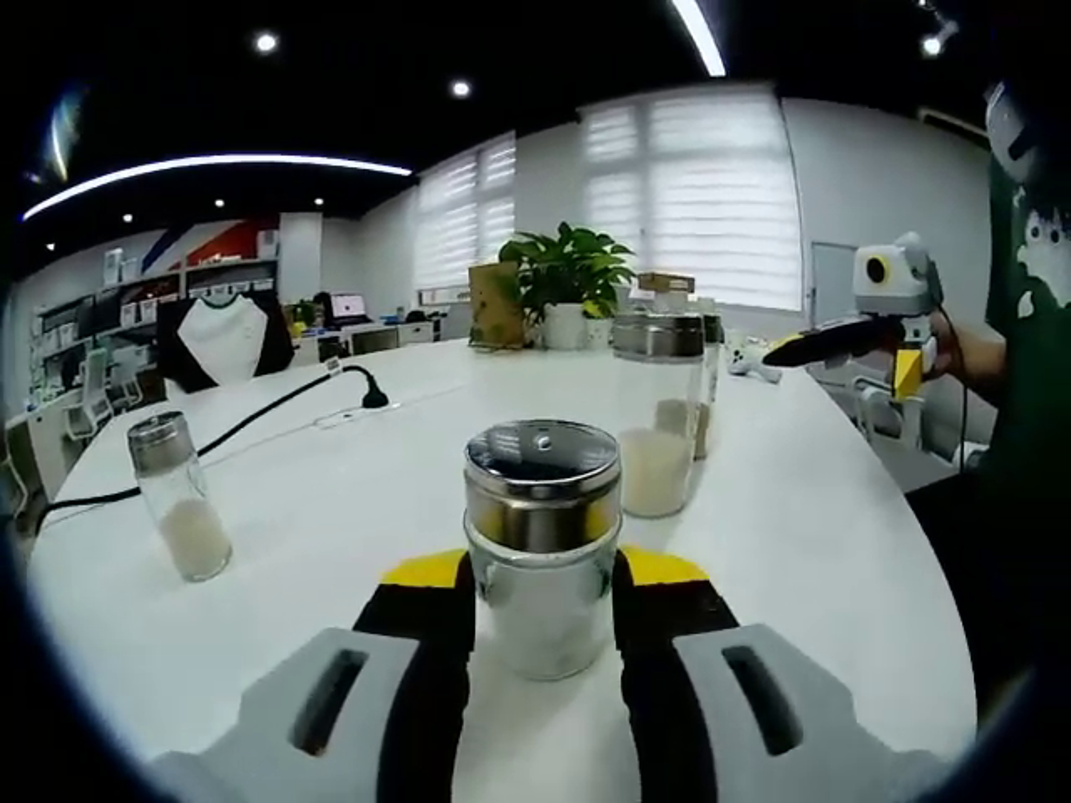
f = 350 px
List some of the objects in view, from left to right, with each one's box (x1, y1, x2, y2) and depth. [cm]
- black power cable: [33, 365, 390, 532]; 41.9 cm
- white window blind: [415, 134, 515, 289]; 327.5 cm
- brown cardboard box: [469, 263, 524, 348]; 96.5 cm
- green potted plant: [499, 222, 634, 350]; 90.0 cm
- white window blind: [584, 87, 803, 311]; 197.0 cm
- brown cardboard box: [638, 273, 694, 293]; 175.2 cm
- white game controller: [726, 333, 781, 383]; 64.3 cm

